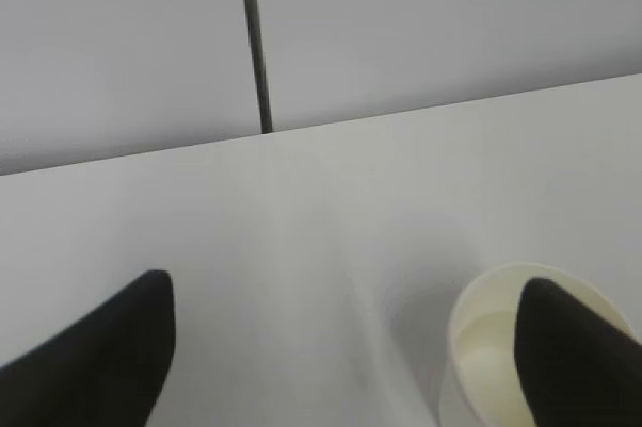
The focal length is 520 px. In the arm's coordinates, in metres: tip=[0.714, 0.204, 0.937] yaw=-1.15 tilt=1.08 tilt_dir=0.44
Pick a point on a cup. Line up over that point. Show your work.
Cup: pixel (484, 314)
Where the gripper would land: below the image
Error right in the image ≈ 0.059 m
Error up in the image ≈ 0.051 m
Image right, in the arm's axes = (cos(yaw), sin(yaw)) = (cos(-1.15), sin(-1.15)) = (0.408, -0.913)
Image up, in the arm's axes = (-sin(yaw), cos(yaw)) = (0.913, 0.408)
Move = error right · image right + error up · image up = 0.059 · (0.408, -0.913) + 0.051 · (0.913, 0.408) = (0.071, -0.033) m
Target = tip + move = (0.714, 0.204) + (0.071, -0.033) = (0.785, 0.171) m
Distance to move = √(0.071² + (-0.033)²) = 0.078 m
Lined up before the move (within 0.02 m)? 0.078 ≥ 0.02, so no
